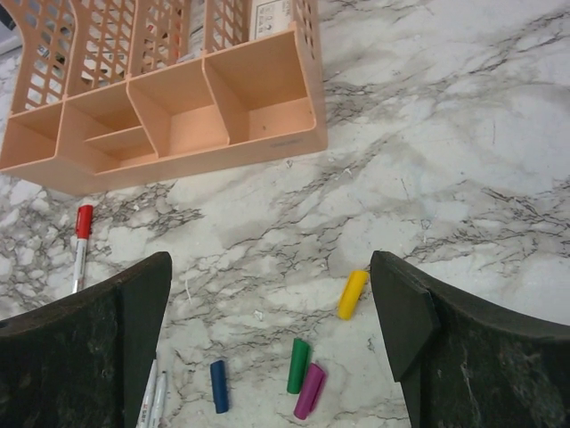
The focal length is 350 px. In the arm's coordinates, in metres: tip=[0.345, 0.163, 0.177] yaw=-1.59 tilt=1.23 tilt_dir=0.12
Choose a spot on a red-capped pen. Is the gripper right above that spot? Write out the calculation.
Red-capped pen: pixel (85, 211)
Going straight down, the gripper lands at: (345, 293)
Error right in the image ≈ -0.294 m
Error up in the image ≈ 0.107 m
Image right, in the arm's axes = (cos(yaw), sin(yaw)) = (cos(-1.59), sin(-1.59)) = (-0.019, -1.000)
Image up, in the arm's axes = (-sin(yaw), cos(yaw)) = (1.000, -0.019)
Move = error right * image right + error up * image up = -0.294 * (-0.019, -1.000) + 0.107 * (1.000, -0.019) = (0.113, 0.292) m
Target = tip + move = (0.345, 0.163) + (0.113, 0.292) = (0.458, 0.455) m
Distance to move = sqrt(0.113^2 + 0.292^2) = 0.313 m
Lined up (within 0.02 m)? 0.313 >= 0.02, so no
